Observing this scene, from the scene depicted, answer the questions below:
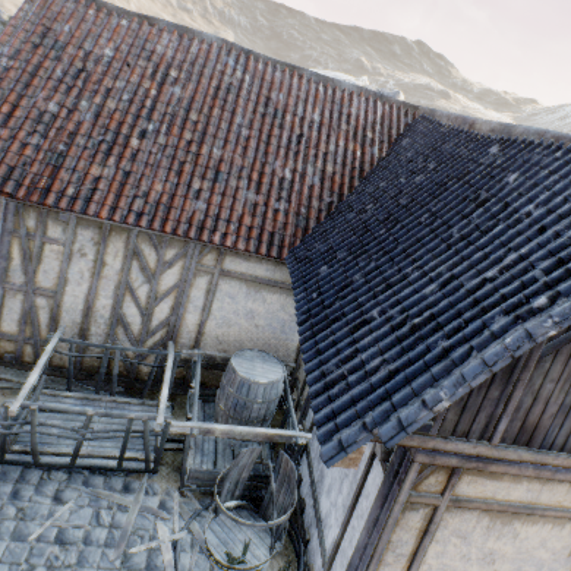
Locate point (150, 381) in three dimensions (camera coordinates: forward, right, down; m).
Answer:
(8.25, -2.15, 1.49)

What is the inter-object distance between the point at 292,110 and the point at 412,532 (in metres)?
7.16

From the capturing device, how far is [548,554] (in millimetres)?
5188

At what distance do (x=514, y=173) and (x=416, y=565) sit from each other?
4361 mm

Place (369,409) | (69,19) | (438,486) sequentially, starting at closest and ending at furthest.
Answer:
(369,409)
(438,486)
(69,19)

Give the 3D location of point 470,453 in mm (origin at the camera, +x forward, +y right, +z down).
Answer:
(4450, 1728, 1519)

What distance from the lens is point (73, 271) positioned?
7.78 m

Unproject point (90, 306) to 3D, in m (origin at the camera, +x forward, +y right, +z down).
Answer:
(8.02, -3.08, 0.27)

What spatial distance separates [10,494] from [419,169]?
23.2ft

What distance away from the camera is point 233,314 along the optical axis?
8326mm

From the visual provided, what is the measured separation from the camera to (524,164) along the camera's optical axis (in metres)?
5.33

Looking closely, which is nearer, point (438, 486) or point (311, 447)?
point (438, 486)

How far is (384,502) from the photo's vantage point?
15.7 feet

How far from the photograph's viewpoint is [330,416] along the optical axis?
14.1ft

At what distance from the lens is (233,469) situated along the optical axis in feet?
22.0

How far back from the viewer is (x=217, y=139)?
815 centimetres

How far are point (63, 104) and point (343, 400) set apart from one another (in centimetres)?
664

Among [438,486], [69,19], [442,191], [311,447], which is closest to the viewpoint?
[438,486]

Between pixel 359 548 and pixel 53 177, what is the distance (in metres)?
6.38

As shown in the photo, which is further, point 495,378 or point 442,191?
point 442,191

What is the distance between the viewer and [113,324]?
819 cm

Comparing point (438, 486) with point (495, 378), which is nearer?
point (495, 378)

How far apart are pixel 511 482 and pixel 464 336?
1799mm
